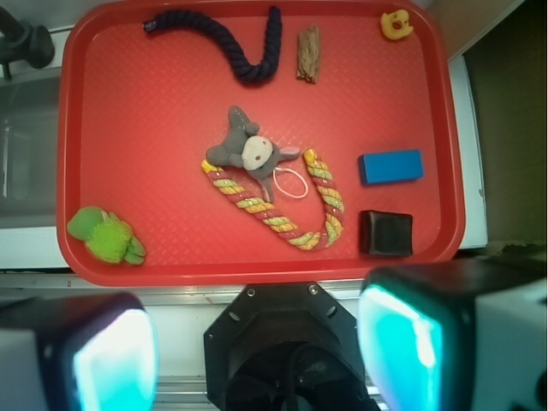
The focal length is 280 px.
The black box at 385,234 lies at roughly 11.6 inches from the camera.
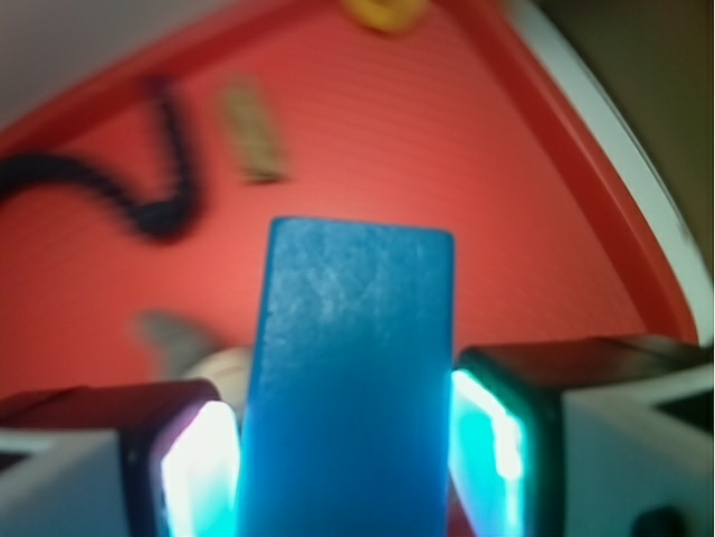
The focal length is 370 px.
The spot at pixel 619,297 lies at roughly 7.9 inches from the camera.
